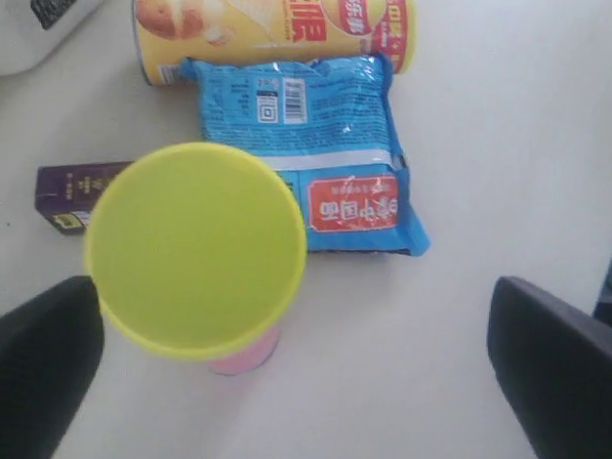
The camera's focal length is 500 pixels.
Can you tell how far point (500,456) is from the camera?
approx. 351 millimetres
Compute the depth of point (186,446) in camera coordinates.
approx. 342 millimetres
Let me know the depth of point (212,226).
approx. 189 millimetres
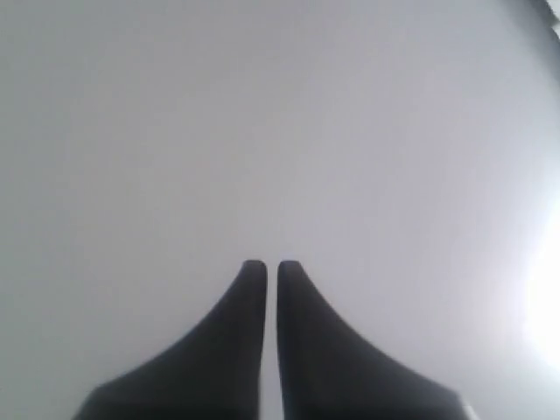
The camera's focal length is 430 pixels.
Can you tell how far point (432,177) is from the camera?
approx. 425 millimetres
Compute the depth of point (234,61) in camera coordinates.
approx. 354 millimetres
Let me know the depth of point (460,262).
approx. 438 millimetres
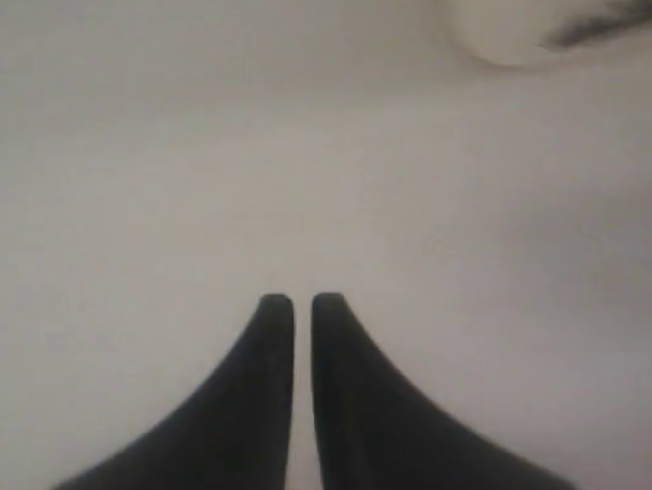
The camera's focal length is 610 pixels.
Can you tell how far point (129,65) is from the camera?
approx. 479 millimetres
Compute the depth of point (326,218) in camera coordinates.
approx. 394 millimetres
Let me know the depth of point (149,355).
approx. 391 millimetres
